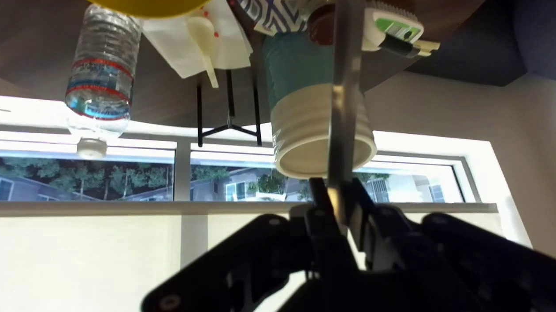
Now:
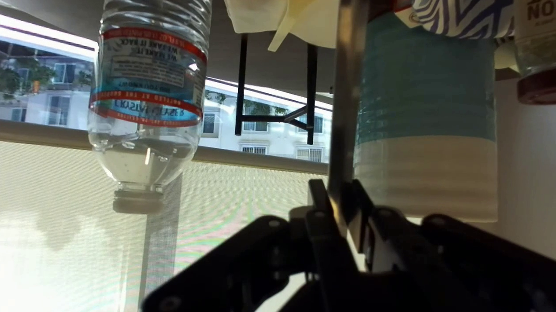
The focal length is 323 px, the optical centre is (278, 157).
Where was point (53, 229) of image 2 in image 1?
[105, 285]
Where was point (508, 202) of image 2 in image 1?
out of view
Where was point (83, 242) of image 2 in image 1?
[129, 295]
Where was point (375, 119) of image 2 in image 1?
[270, 99]
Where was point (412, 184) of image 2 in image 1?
[289, 126]
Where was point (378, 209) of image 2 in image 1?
on the gripper
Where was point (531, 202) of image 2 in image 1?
out of view
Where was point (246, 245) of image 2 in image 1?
on the gripper
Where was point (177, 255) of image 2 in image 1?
hidden
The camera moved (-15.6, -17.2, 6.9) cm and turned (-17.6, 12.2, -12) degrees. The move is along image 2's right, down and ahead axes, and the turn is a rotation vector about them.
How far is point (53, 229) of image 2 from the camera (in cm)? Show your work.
Match in image 1: (105, 285)
Lens distortion: small
Without the rotation = (105, 285) rotated by (17.6, -12.2, 12) degrees = (2, 142)
Parallax in y = 142 − 229 = -87 px
Pixels from centre = 142 − 157 = -15 px
Depth = (focal length × move down − pixels from centre × move ahead) ÷ parallax = (323 × (-17.2) − (-15) × 6.9) ÷ (-87) = (-5555.6 − (-103.5)) ÷ (-87) = -5452.1 ÷ (-87) = 62.7 cm
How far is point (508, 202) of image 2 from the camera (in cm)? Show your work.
Match in image 1: out of view, so can't triangulate
Depth ≈ 133.8 cm
